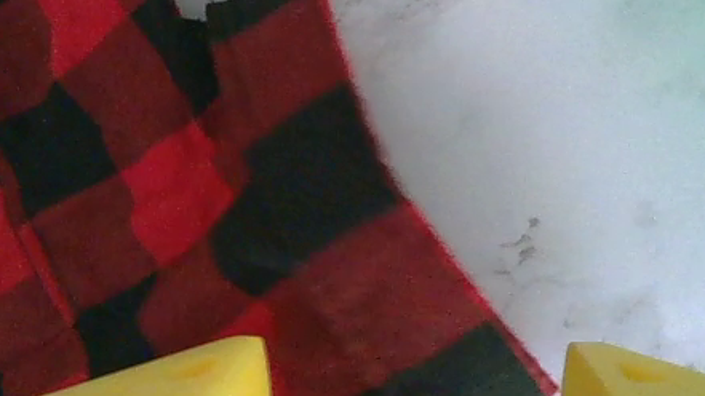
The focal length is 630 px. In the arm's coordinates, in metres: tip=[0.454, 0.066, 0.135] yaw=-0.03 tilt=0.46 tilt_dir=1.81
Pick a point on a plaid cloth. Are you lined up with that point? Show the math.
Plaid cloth: pixel (136, 181)
Spot straight below the gripper: (465, 242)
Error right in the image ~ -0.108 m
Error up in the image ~ 0.021 m
Image right, in the arm's axes = (cos(yaw), sin(yaw)) = (cos(-0.03), sin(-0.03)) = (1.000, -0.030)
Image up, in the arm's axes = (-sin(yaw), cos(yaw)) = (0.030, 1.000)
Move = error right * image right + error up * image up = -0.108 * (1.000, -0.030) + 0.021 * (0.030, 1.000) = (-0.107, 0.024) m
Goal = tip + move = (0.454, 0.066) + (-0.107, 0.024) = (0.347, 0.090) m
Length of the move = sqrt((-0.107)**2 + 0.024**2) = 0.110 m
Lined up (within 0.02 m)? 0.110 >= 0.02, so no
